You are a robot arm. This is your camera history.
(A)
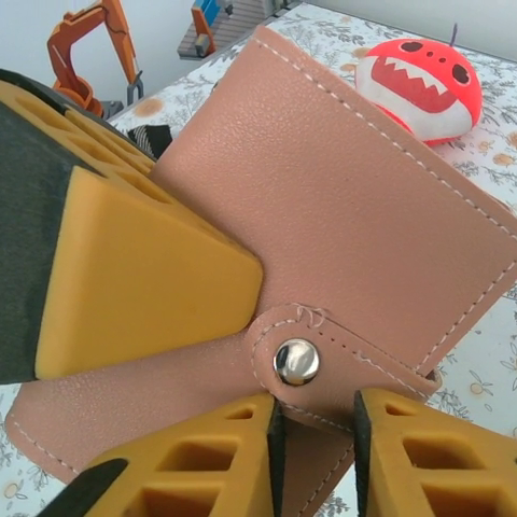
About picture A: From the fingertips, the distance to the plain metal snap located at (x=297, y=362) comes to 0.017 meters.
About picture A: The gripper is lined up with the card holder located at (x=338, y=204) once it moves 0.004 meters to the right and 0.044 meters up.
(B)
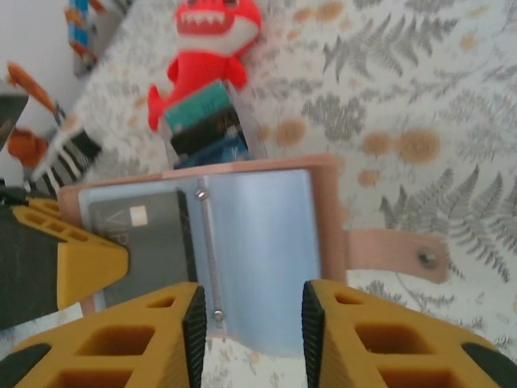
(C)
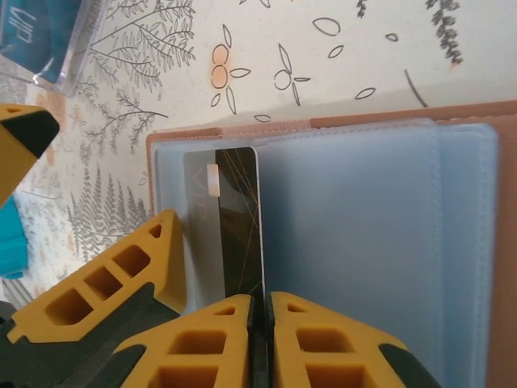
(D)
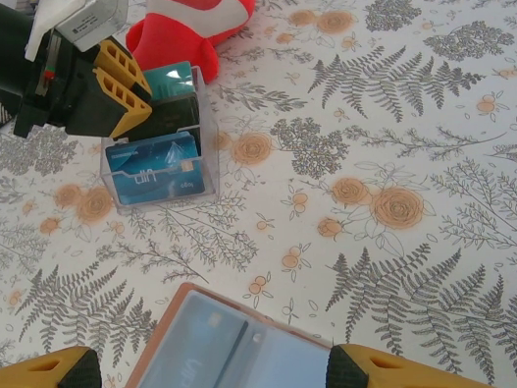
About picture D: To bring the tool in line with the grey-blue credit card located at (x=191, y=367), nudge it left.
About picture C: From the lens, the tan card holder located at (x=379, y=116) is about 0.086 meters away.
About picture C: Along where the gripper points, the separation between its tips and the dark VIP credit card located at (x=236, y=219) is 0.017 meters.
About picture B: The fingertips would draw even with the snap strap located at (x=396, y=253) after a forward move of 0.081 meters.
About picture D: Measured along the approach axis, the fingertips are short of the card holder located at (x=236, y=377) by 0.134 meters.
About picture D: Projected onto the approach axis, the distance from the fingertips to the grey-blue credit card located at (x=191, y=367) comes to 0.146 meters.
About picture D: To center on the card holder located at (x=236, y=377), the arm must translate right.
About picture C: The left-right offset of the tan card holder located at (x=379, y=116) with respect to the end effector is 0.032 meters to the right.
